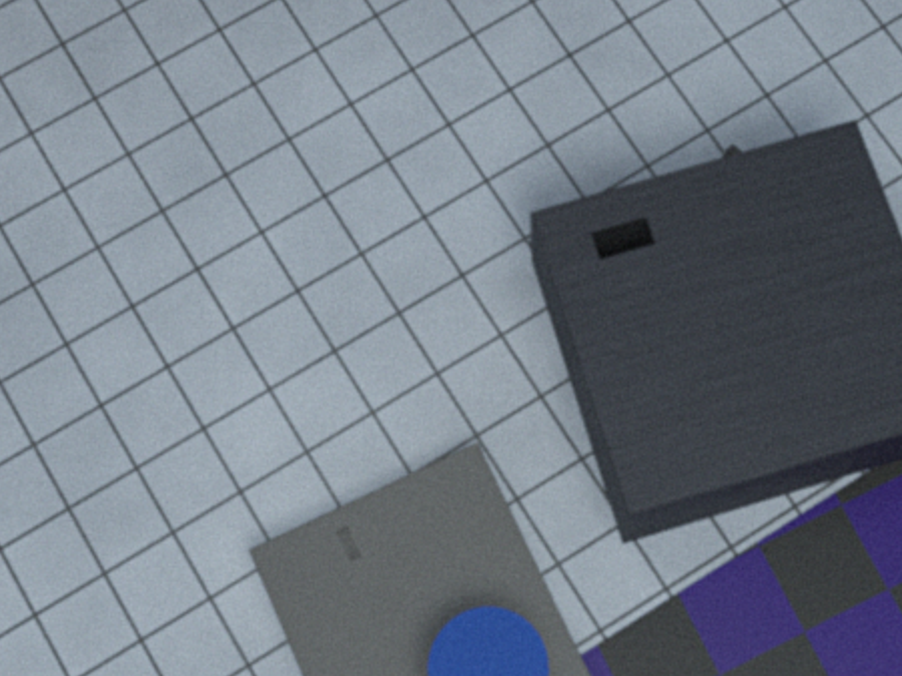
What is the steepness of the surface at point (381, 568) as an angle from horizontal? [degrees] 0°
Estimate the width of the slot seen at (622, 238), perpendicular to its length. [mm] 10mm
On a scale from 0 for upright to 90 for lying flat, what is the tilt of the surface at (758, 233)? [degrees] 90°
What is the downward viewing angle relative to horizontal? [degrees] 73°
